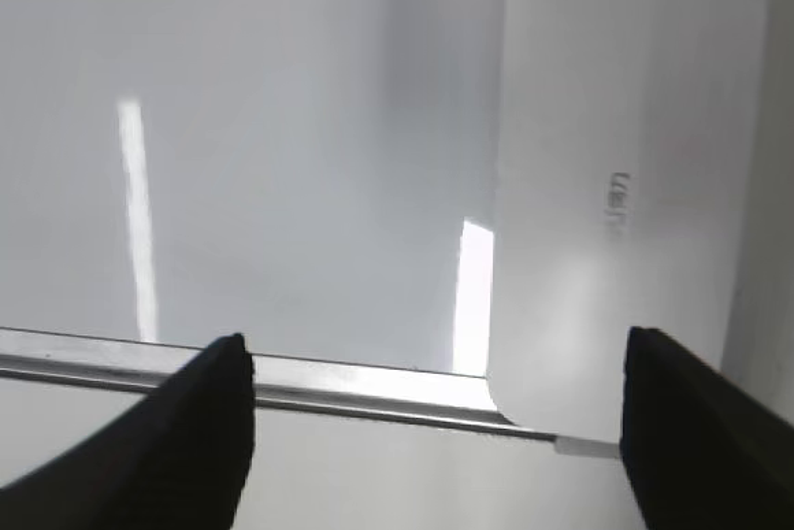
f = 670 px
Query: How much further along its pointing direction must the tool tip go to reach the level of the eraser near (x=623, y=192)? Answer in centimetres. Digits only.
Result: 6.4
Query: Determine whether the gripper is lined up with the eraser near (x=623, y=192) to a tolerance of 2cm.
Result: No
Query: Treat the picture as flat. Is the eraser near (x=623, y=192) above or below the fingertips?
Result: Above
